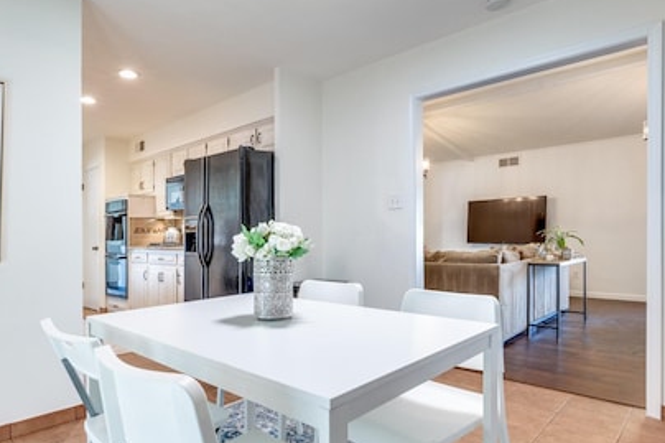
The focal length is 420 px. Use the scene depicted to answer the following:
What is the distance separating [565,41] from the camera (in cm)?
264

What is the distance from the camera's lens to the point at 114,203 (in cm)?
571

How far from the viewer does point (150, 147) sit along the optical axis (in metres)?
5.89

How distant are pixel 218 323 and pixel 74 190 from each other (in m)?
1.54

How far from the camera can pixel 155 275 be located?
5.03 meters

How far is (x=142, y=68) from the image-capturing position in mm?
3710

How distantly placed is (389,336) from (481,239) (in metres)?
7.04

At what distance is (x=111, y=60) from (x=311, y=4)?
187 centimetres

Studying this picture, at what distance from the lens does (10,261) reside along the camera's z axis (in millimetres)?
2175

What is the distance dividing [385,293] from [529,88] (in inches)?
95.4

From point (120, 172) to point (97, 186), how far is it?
383mm

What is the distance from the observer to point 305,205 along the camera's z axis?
12.7 feet

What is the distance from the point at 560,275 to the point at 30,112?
17.6ft

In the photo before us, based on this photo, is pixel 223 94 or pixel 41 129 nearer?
pixel 41 129

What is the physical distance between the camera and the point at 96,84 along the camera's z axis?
13.4 feet

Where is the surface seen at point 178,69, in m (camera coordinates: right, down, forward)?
(-1.33, -1.29, 3.75)

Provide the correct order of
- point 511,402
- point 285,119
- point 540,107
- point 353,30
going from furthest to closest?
point 540,107
point 285,119
point 353,30
point 511,402

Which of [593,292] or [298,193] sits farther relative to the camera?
[593,292]

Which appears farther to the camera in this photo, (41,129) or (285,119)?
(285,119)

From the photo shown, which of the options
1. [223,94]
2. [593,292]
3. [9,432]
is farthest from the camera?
[593,292]

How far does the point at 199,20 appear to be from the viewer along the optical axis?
2912mm

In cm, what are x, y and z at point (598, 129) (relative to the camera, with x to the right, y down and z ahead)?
(377, -128, 615)

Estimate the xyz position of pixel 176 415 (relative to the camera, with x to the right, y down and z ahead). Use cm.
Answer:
(-24, 31, 64)
